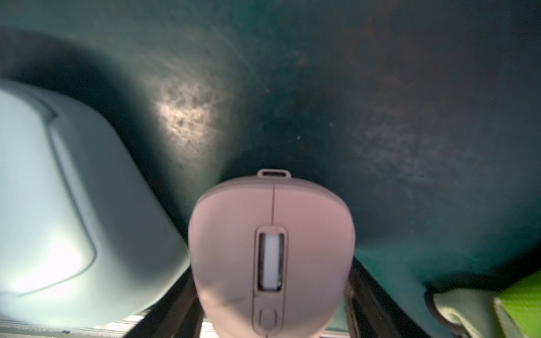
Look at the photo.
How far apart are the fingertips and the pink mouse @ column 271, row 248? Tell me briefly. The separation between the fingertips and the pink mouse @ column 271, row 248 measures 39 millimeters.
